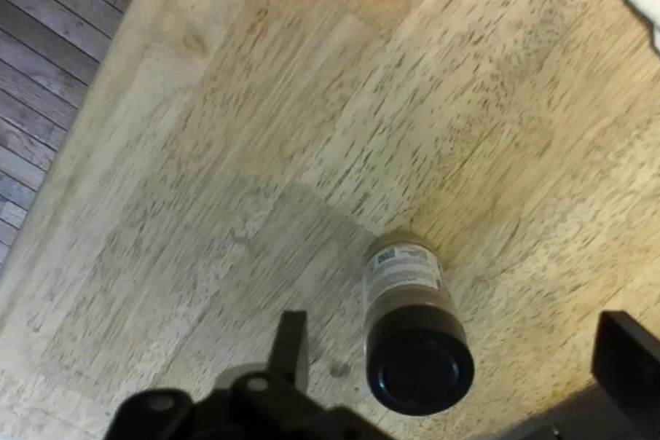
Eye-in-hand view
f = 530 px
[INFO] width across the spice shaker at <419, 324> (centimetres): 4
[INFO] distance camera to the spice shaker at <419, 324> (centimetres): 21
